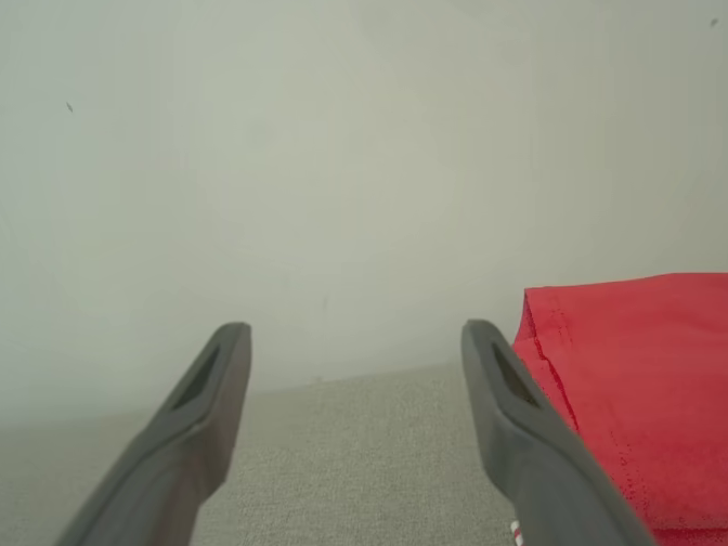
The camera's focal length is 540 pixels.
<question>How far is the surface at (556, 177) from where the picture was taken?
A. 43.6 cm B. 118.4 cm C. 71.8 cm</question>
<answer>A</answer>
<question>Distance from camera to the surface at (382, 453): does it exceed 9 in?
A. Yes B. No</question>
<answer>A</answer>
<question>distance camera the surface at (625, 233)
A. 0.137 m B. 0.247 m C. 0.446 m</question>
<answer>C</answer>
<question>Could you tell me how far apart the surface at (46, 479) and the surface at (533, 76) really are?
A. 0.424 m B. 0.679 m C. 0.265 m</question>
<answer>A</answer>
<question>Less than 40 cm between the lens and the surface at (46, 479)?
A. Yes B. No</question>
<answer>A</answer>
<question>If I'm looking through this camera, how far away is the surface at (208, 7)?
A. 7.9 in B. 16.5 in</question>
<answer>B</answer>
